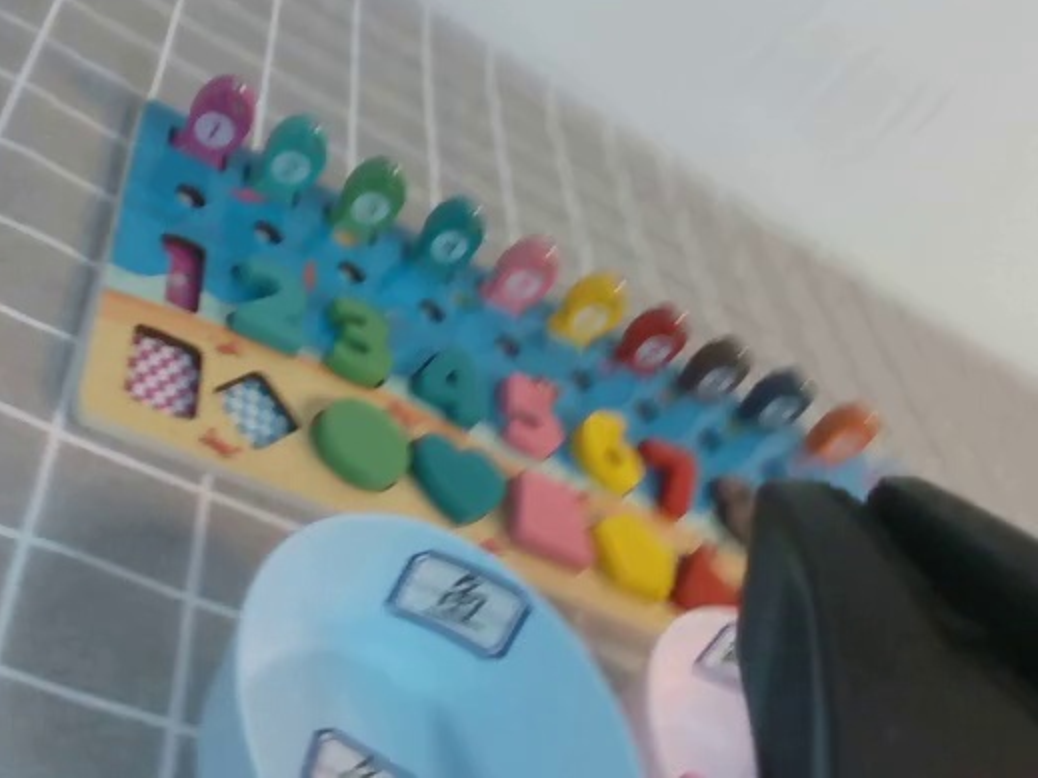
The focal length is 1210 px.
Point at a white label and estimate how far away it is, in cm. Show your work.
Pixel: (441, 593)
Edges: (404, 574), (517, 631)
Apparent size = √((517 - 404)² + (631 - 574)²) = 127 px
Actual size ≈ 3.6 cm
Depth = focal length · actual size / apparent size = 1210 · 3.6 / 127 = 34.3 cm
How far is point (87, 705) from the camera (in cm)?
29.6
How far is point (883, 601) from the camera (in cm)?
8.6
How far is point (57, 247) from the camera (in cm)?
40.1
